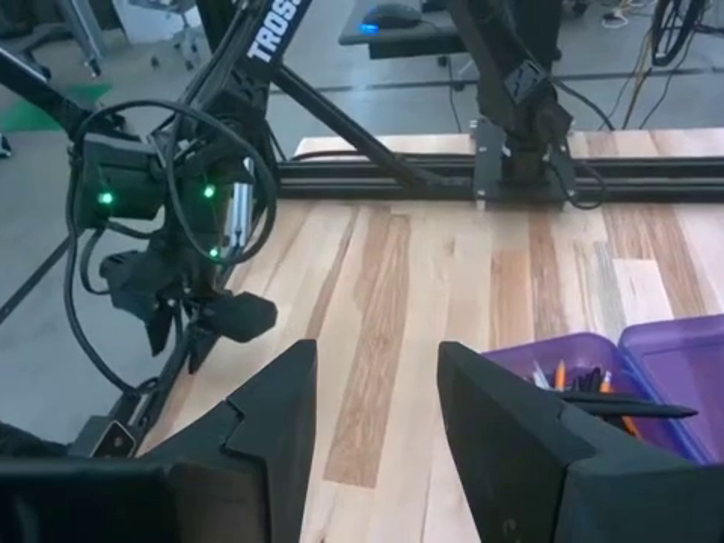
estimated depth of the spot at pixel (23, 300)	1.957 m.
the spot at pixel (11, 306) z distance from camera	1.925 m.
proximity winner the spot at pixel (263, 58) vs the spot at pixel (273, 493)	The spot at pixel (273, 493).
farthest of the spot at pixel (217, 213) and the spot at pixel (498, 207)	The spot at pixel (498, 207).
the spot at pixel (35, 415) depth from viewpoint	1.521 m.
